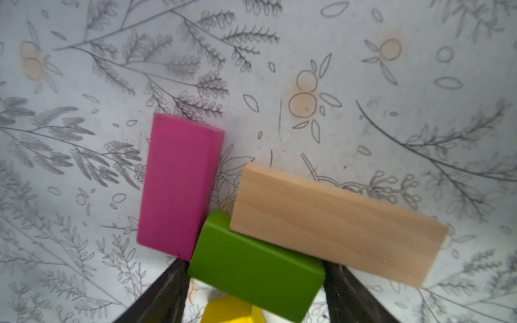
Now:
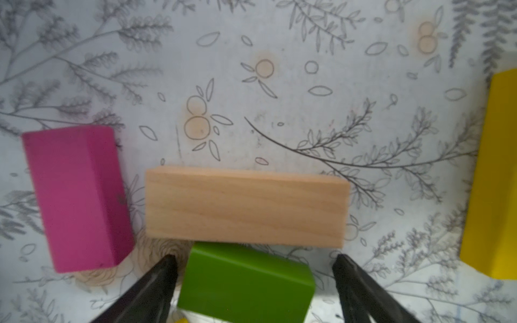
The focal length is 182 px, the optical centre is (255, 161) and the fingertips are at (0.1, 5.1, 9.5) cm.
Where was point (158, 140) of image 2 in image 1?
[260, 111]
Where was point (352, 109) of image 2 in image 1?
[481, 109]
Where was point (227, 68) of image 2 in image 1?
[348, 44]
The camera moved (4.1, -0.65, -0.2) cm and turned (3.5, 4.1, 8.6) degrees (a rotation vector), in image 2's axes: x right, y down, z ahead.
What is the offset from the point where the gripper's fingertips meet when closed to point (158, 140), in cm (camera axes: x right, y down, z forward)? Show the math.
In image 1: (260, 111)
Lens distortion: small
With the camera's turn undone = (260, 111) rotated by (-3.5, -4.1, -8.6) degrees = (240, 123)
Disparity in x = 240 - 158 = 82 px
Pixels from centre = 240 - 255 = -15 px
Depth = (focal length * move right - pixels from centre * move ahead) / disparity = (182 * 4.1 - (-15) * (-0.2)) / 82 = (746.2 - 3) / 82 = 743.2 / 82 = 9.1 cm
Right of the camera = (x - centre x) * depth / focal length = (158 - 255) * 9.1 / 182 = -4.8 cm
Down from the camera = (y - centre y) * depth / focal length = (140 - 161) * 9.1 / 182 = -1.1 cm
Offset = (right, down, depth) - fingertips = (-4.8, -1.1, 9.1) - (0.1, 5.1, 9.5) = (-4.9, -6.2, -0.4) cm
If I closed now, would that point be between the fingertips? no
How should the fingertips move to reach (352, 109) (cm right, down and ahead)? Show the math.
In image 1: (481, 109)
Lens distortion: small
With the camera's turn undone = (481, 109) rotated by (-3.5, -4.1, -8.6) degrees = (439, 95)
Disparity in x = 439 - 352 = 87 px
Pixels from centre = 439 - 255 = 184 px
Depth = (focal length * move right - pixels from centre * move ahead) / disparity = (182 * 4.1 - 184 * (-0.2)) / 87 = (746.2 - (-36.8)) / 87 = 783 / 87 = 9.0 cm
Right of the camera: about 4.8 cm
Down from the camera: about -2.4 cm
Offset = (right, down, depth) - fingertips = (4.8, -2.4, 9.0) - (0.1, 5.1, 9.5) = (4.7, -7.5, -0.5) cm
If I closed now, would that point be between the fingertips? no
